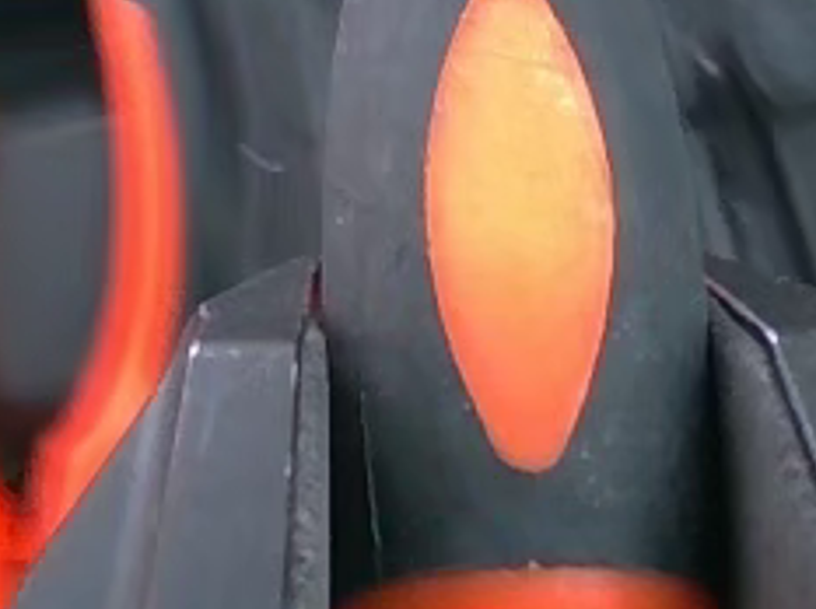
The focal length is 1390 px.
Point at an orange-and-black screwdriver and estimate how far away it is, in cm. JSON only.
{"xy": [513, 110], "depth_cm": 8.1}
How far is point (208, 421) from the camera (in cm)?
6.9
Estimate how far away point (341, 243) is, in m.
0.082
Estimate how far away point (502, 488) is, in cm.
7.3
